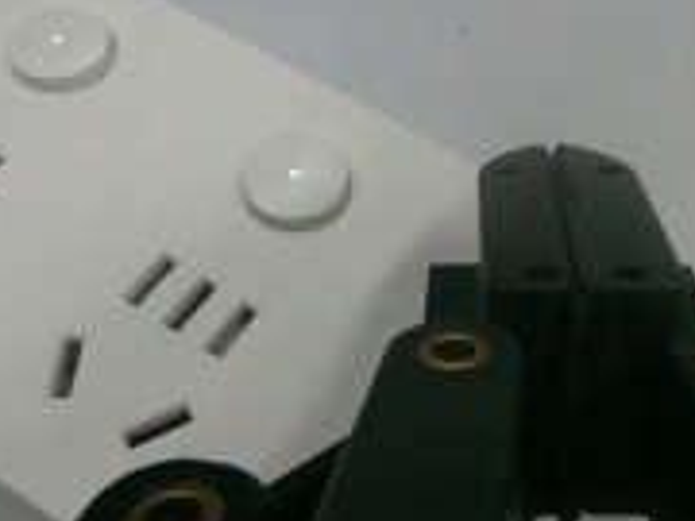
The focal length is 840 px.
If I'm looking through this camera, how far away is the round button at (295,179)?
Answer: Approx. 0.115 m
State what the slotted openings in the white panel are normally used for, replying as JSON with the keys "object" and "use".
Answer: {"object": "power socket", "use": "plugging in electrical devices to supply them with power"}
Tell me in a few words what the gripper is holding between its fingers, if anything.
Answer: Nothing; the fingers are closed
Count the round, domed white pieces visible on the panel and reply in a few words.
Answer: Two domed pieces
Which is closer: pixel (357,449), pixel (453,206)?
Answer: Pixel (357,449)
